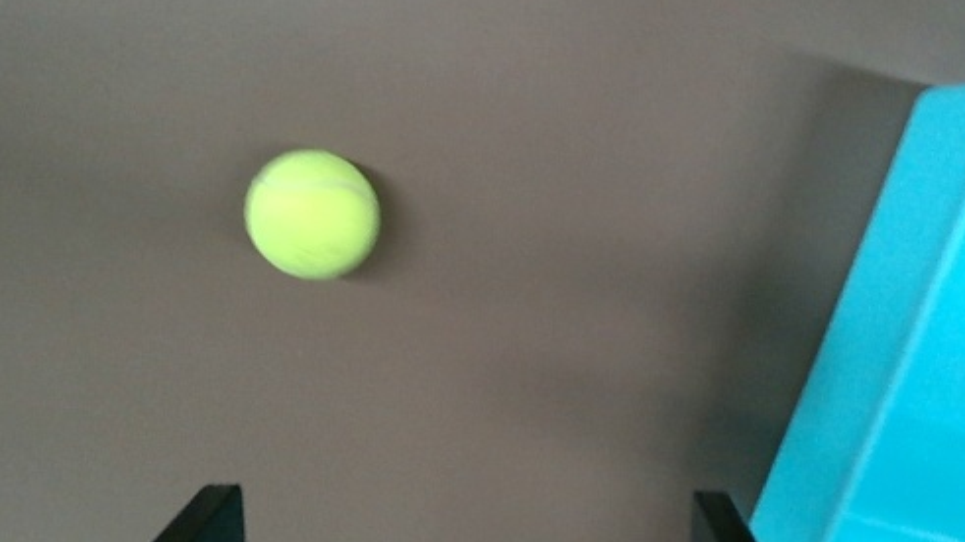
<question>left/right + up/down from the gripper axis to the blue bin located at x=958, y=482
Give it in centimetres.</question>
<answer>right 29.0 centimetres, down 13.6 centimetres</answer>
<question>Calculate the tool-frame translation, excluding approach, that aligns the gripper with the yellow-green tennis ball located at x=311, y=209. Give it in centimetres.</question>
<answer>left 9.8 centimetres, up 4.3 centimetres</answer>
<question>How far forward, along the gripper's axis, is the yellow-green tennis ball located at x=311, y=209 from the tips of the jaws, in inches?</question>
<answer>9.6 inches</answer>
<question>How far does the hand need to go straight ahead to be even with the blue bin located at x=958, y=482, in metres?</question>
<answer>0.299 metres</answer>
